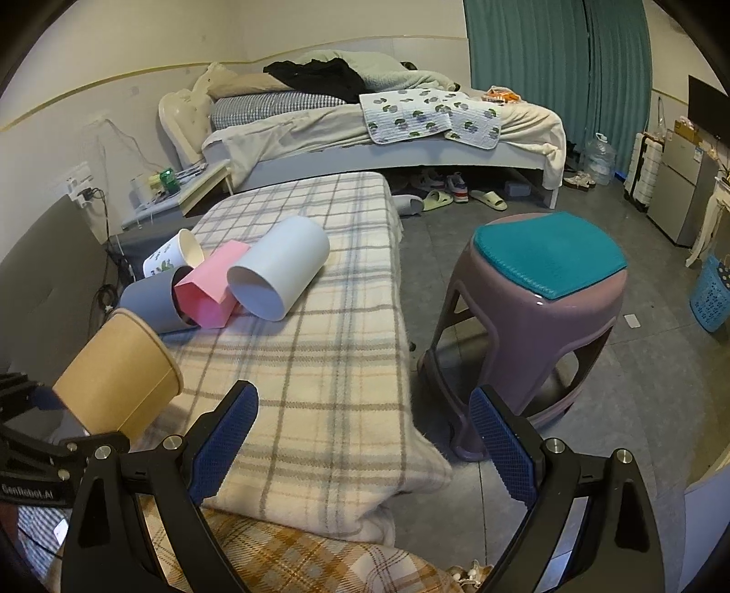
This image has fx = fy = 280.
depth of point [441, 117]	1034 millimeters
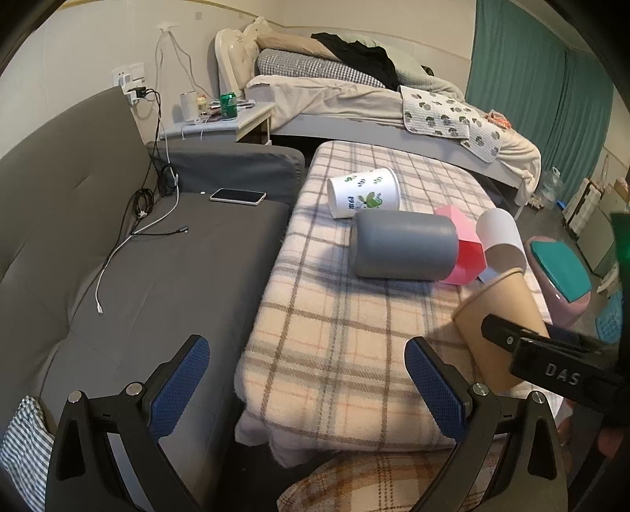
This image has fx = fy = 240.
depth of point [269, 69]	1079 millimeters
